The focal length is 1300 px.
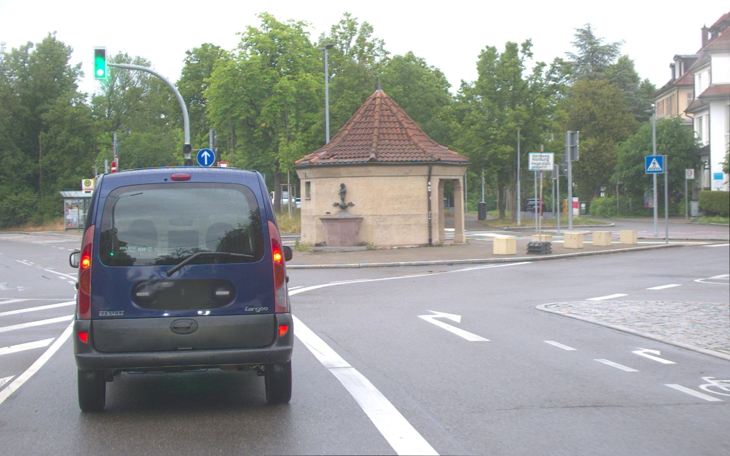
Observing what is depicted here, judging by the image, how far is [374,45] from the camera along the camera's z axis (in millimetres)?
73679

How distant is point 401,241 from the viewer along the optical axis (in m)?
38.7

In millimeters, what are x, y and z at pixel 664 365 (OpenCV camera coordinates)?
(2997, 1405, 12950)

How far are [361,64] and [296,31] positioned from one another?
675 centimetres

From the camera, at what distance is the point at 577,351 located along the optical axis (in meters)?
14.4

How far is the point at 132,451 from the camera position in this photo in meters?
8.86

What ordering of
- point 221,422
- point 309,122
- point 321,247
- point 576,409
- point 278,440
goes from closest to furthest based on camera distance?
point 278,440, point 221,422, point 576,409, point 321,247, point 309,122

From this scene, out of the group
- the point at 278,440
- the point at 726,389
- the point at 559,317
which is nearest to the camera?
the point at 278,440

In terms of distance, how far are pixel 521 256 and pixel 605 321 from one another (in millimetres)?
17198

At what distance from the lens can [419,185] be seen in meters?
38.8

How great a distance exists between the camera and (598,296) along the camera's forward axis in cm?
2335

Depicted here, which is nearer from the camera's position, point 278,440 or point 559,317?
point 278,440

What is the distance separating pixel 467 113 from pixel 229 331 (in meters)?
62.0

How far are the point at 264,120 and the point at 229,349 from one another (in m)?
65.8

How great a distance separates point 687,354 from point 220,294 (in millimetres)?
6674

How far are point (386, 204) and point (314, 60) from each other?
3554 cm

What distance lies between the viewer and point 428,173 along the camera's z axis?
38.8m

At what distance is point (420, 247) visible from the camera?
126 ft

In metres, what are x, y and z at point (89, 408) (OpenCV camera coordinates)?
(-1.93, 1.30, 9.20)

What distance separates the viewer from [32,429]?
923 centimetres

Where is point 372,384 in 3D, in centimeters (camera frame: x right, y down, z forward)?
(9, 137, 1115)

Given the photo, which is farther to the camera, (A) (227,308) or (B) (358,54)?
(B) (358,54)
